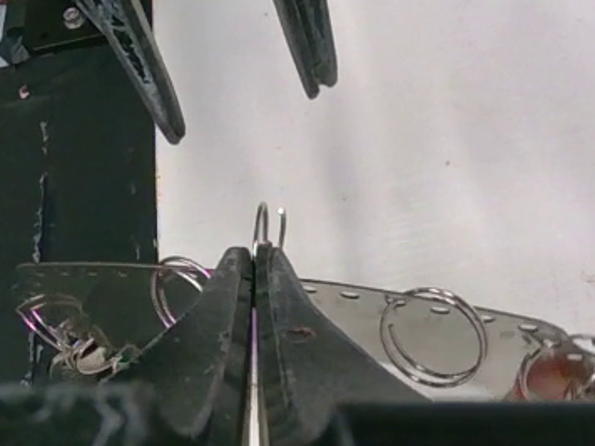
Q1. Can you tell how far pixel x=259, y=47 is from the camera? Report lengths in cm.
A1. Close to 40.1 cm.

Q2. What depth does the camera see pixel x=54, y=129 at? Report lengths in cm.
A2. About 39.7 cm.

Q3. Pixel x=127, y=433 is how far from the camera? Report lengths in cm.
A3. I'd say 3.3 cm.

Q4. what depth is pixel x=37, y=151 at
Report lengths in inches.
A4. 15.4 in from the camera.

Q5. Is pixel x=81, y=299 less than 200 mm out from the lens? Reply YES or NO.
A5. NO.

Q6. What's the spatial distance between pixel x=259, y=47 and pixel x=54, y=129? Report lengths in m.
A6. Just about 0.124 m.

